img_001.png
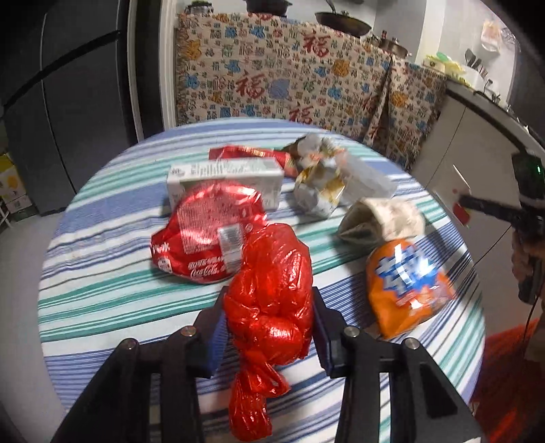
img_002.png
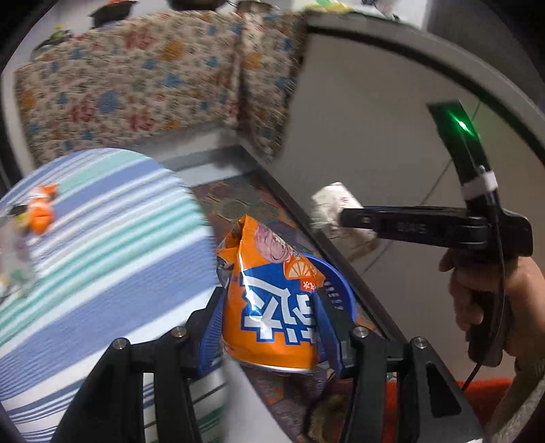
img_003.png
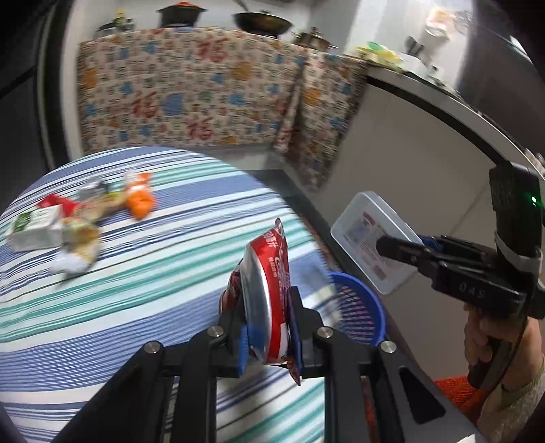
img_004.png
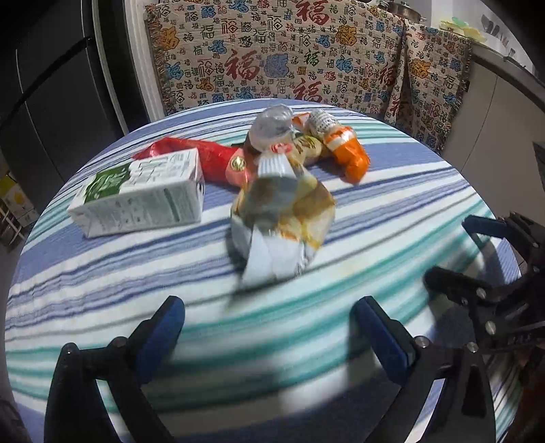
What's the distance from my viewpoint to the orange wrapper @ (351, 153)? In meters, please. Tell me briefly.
Approximately 0.173 meters.
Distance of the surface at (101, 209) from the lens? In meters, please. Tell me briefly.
Roughly 0.125 meters from the viewpoint.
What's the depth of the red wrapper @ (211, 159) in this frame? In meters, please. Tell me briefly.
I'd estimate 0.165 meters.
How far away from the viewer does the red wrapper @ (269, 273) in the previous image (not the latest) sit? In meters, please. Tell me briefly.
I'd say 0.093 meters.
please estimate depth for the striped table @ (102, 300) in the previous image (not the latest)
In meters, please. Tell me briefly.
I'd estimate 0.174 meters.
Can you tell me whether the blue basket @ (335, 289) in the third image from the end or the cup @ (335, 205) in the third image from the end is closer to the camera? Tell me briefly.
The cup is closer.
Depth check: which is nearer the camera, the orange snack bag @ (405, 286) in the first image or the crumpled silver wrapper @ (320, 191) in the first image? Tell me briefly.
The orange snack bag is nearer.
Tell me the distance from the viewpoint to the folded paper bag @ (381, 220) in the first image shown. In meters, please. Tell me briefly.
Somewhere near 0.175 meters.
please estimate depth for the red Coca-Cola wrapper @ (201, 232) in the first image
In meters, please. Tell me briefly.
0.167 meters or so.
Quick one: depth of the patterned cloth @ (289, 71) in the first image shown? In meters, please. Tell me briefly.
Close to 0.665 meters.
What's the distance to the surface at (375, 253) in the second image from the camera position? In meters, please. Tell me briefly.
That's 0.558 meters.
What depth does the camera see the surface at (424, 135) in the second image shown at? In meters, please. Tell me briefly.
About 0.318 meters from the camera.
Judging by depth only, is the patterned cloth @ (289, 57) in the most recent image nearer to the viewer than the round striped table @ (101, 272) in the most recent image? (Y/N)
N
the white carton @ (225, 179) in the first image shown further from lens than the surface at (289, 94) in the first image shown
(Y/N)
N
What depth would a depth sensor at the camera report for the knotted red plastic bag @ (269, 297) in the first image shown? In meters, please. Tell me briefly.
It's about 0.099 meters away.
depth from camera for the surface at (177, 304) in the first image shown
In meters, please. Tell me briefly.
I'd say 0.160 meters.
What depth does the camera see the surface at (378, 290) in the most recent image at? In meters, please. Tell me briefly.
Its depth is about 0.131 meters.
